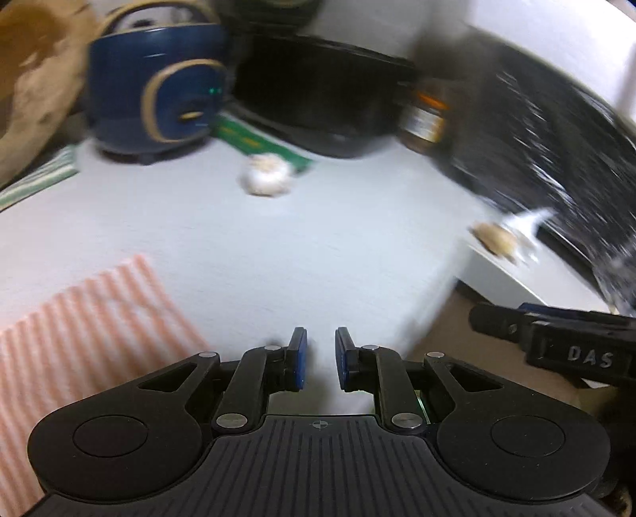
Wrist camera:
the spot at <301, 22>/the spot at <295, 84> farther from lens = spot at <301, 22>
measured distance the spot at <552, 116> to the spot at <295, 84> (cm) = 37.6
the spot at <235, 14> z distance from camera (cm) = 37.8
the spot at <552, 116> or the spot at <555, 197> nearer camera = spot at <552, 116>
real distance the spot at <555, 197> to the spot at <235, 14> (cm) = 61.4
